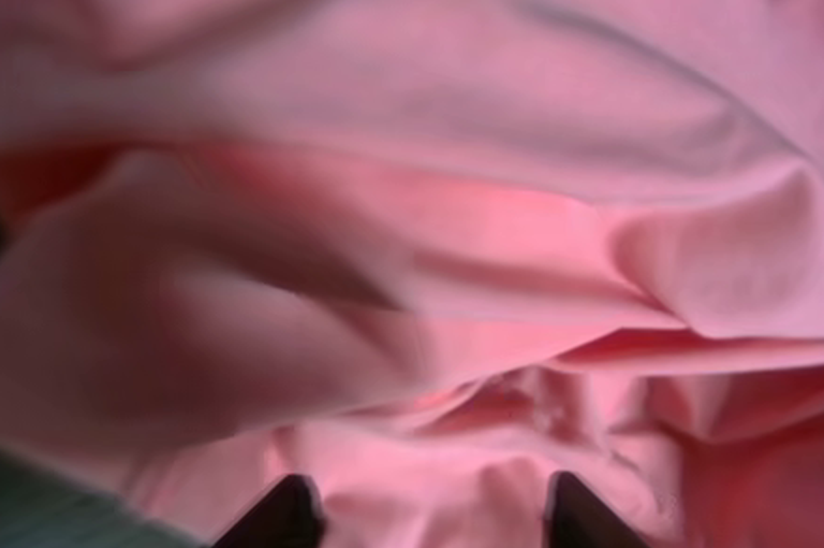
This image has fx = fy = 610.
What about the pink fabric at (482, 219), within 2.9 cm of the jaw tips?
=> Nope.
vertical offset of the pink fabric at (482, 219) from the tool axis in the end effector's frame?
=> 2.7 cm up.
